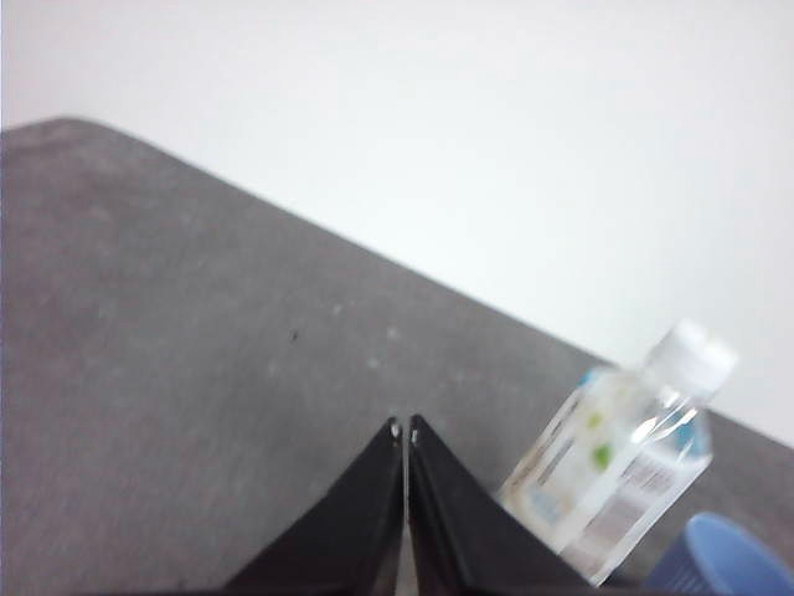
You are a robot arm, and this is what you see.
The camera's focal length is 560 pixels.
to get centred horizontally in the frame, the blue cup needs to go left.
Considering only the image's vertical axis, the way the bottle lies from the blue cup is up.
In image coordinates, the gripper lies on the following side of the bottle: left.
